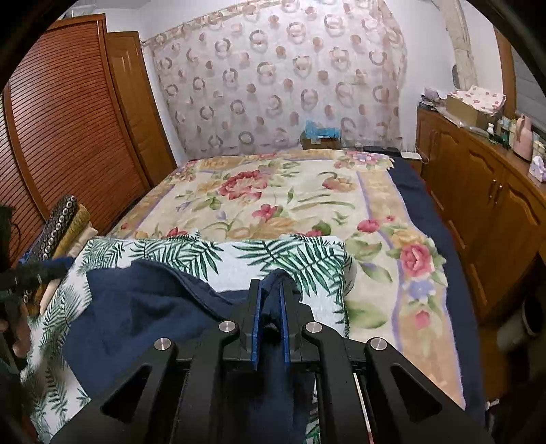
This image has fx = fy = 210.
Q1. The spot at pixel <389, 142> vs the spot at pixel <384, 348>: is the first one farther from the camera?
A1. yes

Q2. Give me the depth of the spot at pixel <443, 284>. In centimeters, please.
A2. approximately 45.8 cm

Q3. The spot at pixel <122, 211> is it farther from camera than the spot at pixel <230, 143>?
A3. no

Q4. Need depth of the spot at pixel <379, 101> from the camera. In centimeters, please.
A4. approximately 141.4 cm

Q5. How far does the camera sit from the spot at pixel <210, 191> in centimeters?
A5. approximately 111.7 cm

